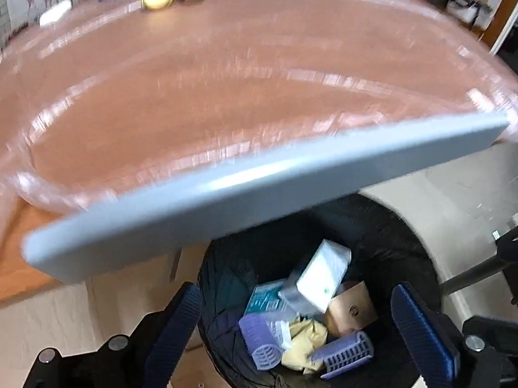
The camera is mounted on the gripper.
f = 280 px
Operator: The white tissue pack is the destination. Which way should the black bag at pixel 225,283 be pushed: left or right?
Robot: right
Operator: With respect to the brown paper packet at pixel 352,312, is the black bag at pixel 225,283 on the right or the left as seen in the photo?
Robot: left
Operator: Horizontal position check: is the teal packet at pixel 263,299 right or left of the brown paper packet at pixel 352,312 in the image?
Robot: left
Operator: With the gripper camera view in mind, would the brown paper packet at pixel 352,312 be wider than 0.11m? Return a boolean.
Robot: false
